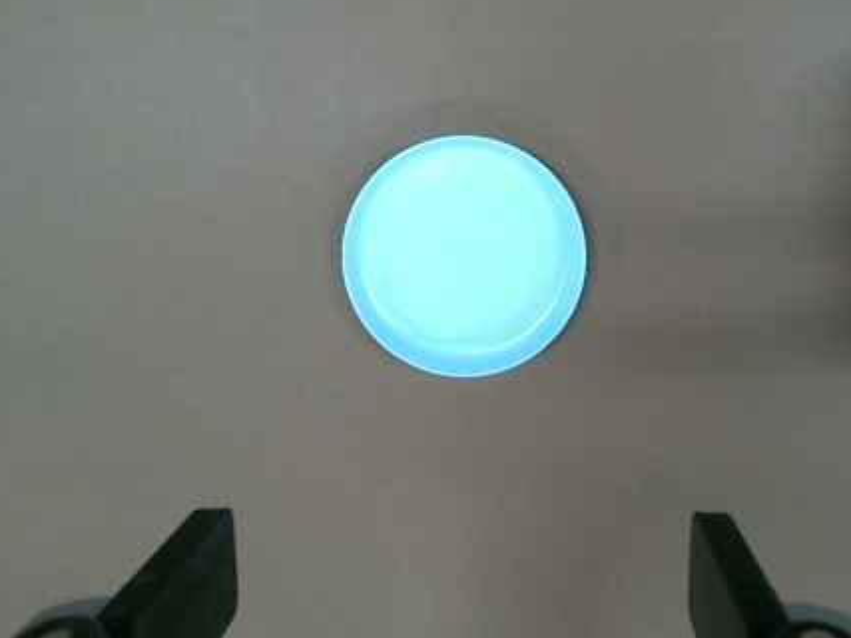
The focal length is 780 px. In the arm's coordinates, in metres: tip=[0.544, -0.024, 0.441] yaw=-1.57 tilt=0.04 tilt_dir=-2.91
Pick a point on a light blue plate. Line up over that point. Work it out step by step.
Light blue plate: at (467, 254)
Spot straight below the gripper: (493, 274)
Offset right in the picture ≈ -0.020 m
Offset up in the picture ≈ 0.016 m
Picture right, in the arm's axes = (cos(yaw), sin(yaw)) = (cos(-1.57), sin(-1.57)) = (0.001, -1.000)
Picture up, in the arm's axes = (-sin(yaw), cos(yaw)) = (1.000, 0.001)
Move = offset right × picture right + offset up × picture up = -0.020 × (0.001, -1.000) + 0.016 × (1.000, 0.001) = (0.016, 0.020) m
Goal = tip + move = (0.544, -0.024) + (0.016, 0.020) = (0.560, -0.004) m
Length of the move = √(0.016² + 0.020²) = 0.026 m
Lined up to begin with (within 0.02 m)? 0.026 ≥ 0.02, so no
